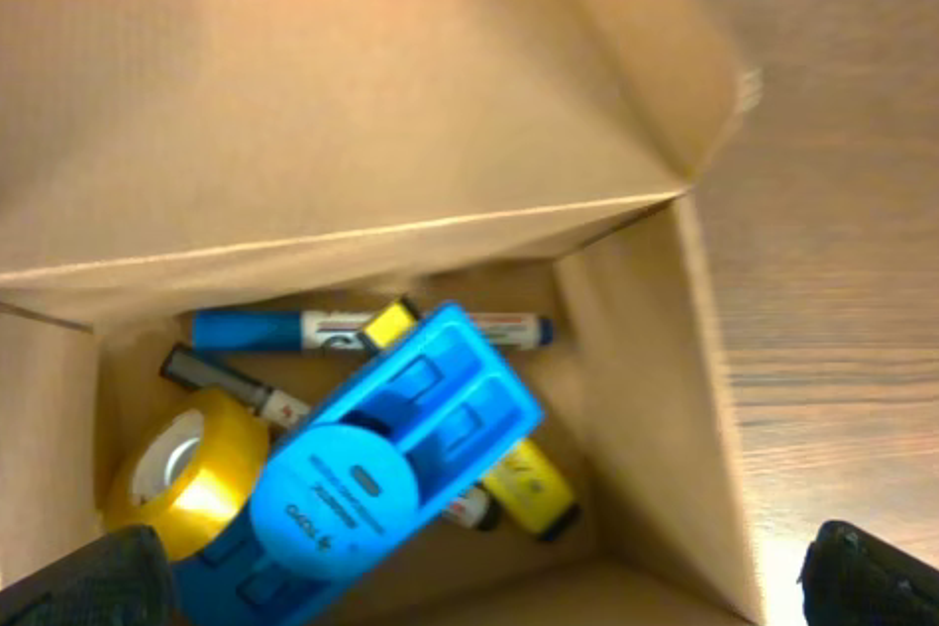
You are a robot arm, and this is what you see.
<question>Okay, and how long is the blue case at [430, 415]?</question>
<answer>About 5.6 inches</answer>
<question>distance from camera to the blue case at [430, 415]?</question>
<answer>About 8.4 inches</answer>
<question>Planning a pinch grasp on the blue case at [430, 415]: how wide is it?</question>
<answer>About 2.0 inches</answer>
